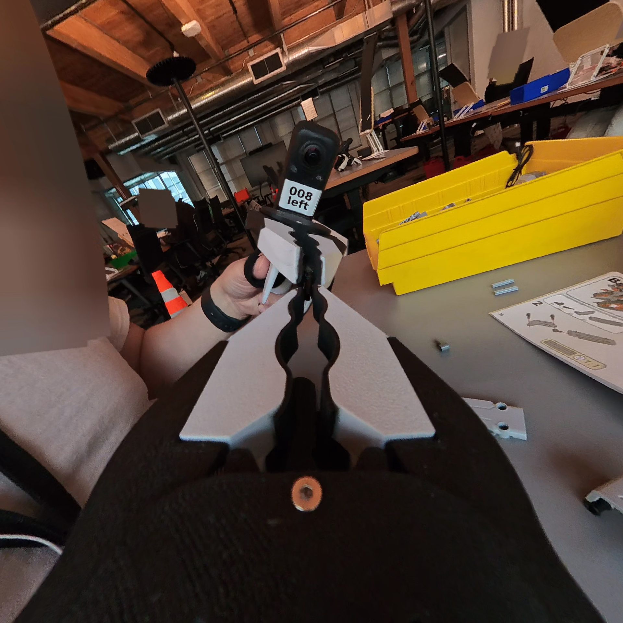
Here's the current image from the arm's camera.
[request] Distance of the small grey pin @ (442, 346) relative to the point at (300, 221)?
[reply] 18.5 centimeters
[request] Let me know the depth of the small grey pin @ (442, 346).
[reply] 25.9 centimeters
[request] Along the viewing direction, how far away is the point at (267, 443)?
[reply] 7.1 centimeters
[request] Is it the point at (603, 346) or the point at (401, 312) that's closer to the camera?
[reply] the point at (603, 346)
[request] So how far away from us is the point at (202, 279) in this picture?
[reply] 360.8 centimeters
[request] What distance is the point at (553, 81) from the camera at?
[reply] 189.4 centimeters
